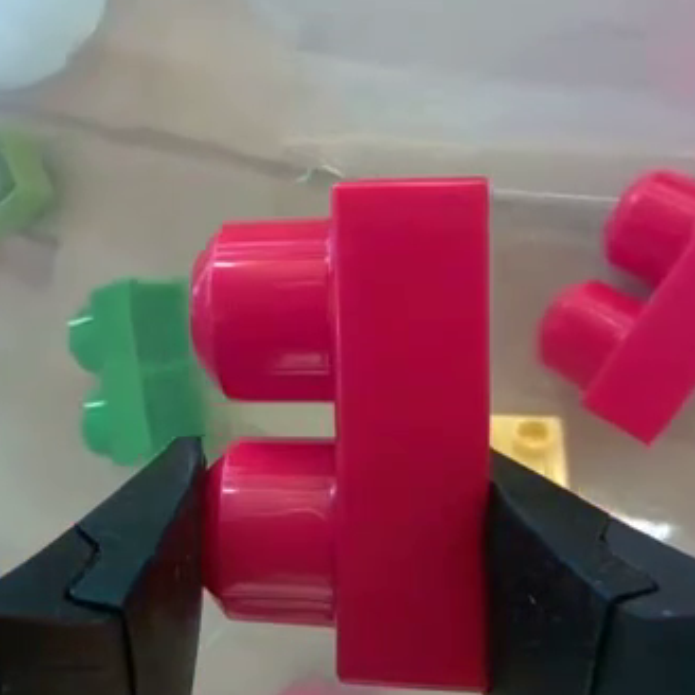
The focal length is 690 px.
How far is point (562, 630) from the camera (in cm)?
6.7
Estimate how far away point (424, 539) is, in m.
0.085
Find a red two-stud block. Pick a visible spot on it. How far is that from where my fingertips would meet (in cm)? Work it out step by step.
Where the fingertips would meet: pixel (338, 478), depth: about 10.9 cm
Red two-stud block: pixel (359, 426), depth: about 8.5 cm
Ahead = object depth - fingertip depth = 8.5 - 10.9 = -2.4 cm
Right of the fingertips: about 0.0 cm
Down from the fingertips: about -1.0 cm
Straight-line distance = sqrt(ahead^2 + right^2 + down^2) = sqrt((-2.4)^2 + 0.0^2 + (-1.0)^2) = 2.6 cm
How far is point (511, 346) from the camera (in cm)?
20.9
